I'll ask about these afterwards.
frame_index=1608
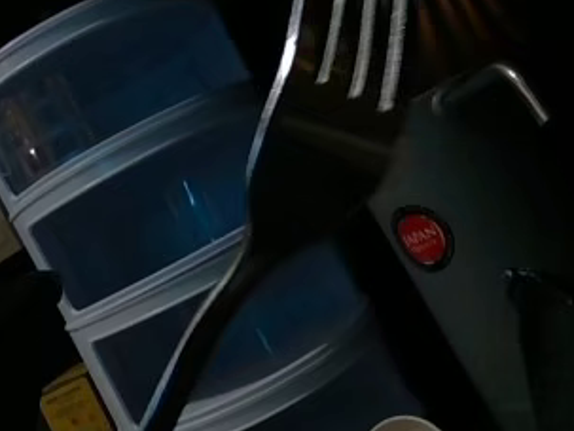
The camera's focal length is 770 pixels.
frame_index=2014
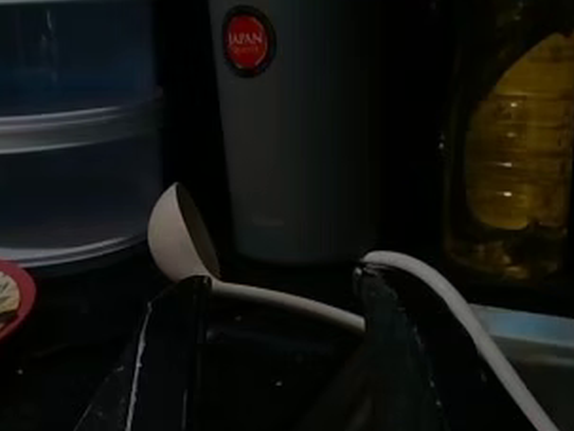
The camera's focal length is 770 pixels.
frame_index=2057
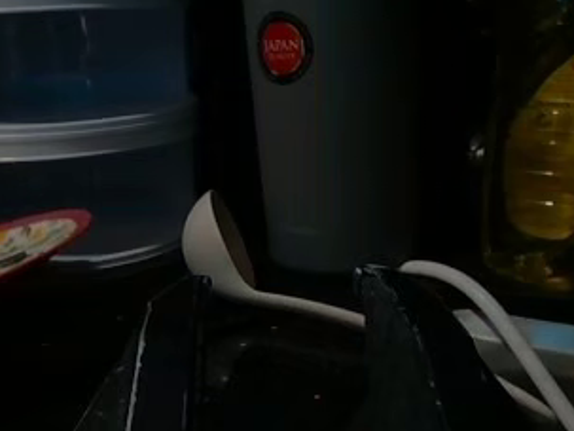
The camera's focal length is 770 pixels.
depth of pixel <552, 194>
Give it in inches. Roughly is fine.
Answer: I'd estimate 20 inches.
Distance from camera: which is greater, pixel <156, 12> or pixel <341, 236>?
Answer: My answer is pixel <156, 12>.
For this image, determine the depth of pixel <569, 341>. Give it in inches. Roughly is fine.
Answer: Depth: 19 inches.
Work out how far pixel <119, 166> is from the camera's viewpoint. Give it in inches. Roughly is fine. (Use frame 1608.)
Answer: Roughly 21 inches from the viewpoint.
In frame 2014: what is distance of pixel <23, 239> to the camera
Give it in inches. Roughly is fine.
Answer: Roughly 22 inches from the viewpoint.
